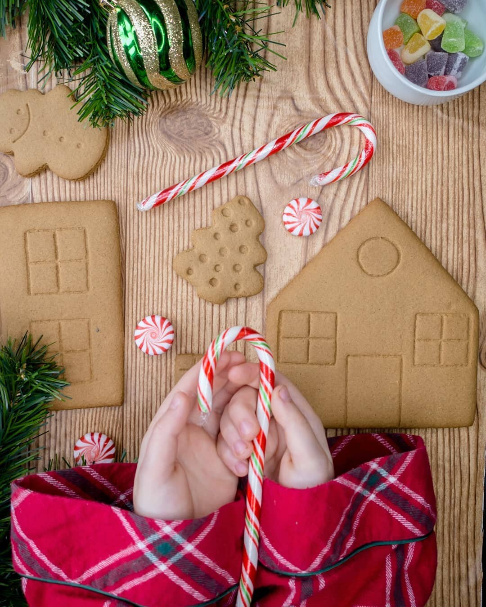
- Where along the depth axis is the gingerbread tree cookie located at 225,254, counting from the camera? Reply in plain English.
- Estimated at 18.4 inches.
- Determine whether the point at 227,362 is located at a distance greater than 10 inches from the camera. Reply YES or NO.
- YES
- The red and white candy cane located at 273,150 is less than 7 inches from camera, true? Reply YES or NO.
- NO
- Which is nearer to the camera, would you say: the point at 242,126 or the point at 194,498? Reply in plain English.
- The point at 194,498 is closer to the camera.
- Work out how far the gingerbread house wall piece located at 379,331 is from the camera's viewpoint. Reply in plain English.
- Its depth is about 18.3 inches.
